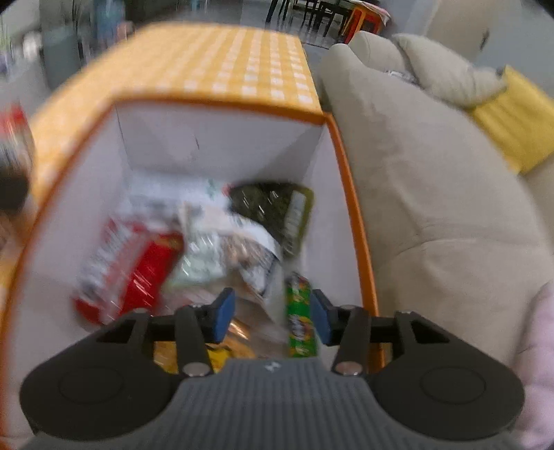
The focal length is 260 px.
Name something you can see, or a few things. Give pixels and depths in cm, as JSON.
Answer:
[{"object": "orange box", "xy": [357, 221], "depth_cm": 15.8}, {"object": "green sausage stick", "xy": [301, 318], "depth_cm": 19.4}]

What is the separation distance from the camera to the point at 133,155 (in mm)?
235

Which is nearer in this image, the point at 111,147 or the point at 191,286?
the point at 191,286

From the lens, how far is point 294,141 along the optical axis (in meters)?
0.23

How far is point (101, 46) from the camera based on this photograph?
1.37 metres

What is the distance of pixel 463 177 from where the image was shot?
0.45 metres

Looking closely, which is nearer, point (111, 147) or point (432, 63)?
point (111, 147)

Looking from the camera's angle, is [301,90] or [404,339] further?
[301,90]

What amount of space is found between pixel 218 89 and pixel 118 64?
0.32 meters

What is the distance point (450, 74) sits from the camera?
25.81 inches

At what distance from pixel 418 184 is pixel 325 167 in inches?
12.28

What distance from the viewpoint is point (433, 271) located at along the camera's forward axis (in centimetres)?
35.1

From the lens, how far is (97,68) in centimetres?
43.1

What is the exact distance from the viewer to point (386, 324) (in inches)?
3.27

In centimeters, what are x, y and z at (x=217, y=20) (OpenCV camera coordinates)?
(-63.8, -240.3, 213.8)

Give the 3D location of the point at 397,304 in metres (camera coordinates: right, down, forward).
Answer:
(0.210, 0.121, 0.396)

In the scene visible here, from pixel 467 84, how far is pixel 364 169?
2.149ft

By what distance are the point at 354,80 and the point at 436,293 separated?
696 millimetres
